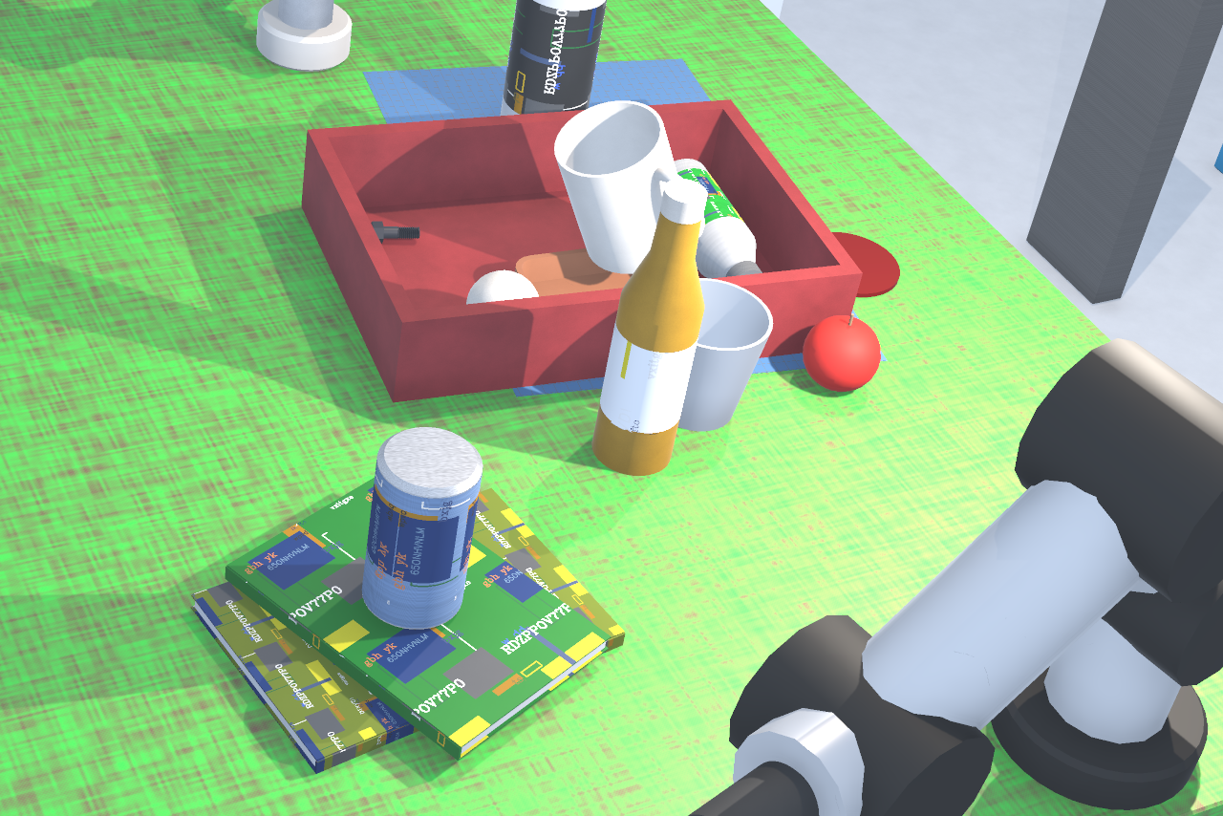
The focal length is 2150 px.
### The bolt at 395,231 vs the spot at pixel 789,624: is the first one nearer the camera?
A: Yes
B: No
B

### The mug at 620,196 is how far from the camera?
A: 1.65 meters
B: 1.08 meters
A

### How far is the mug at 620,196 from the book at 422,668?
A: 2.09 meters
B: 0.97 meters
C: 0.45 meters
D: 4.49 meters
C

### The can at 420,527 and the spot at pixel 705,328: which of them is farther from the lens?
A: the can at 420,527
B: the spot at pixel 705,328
B

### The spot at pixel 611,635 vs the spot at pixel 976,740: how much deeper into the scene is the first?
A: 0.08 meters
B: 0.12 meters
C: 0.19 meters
C

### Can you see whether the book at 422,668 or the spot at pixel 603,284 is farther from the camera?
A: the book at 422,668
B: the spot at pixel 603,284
B

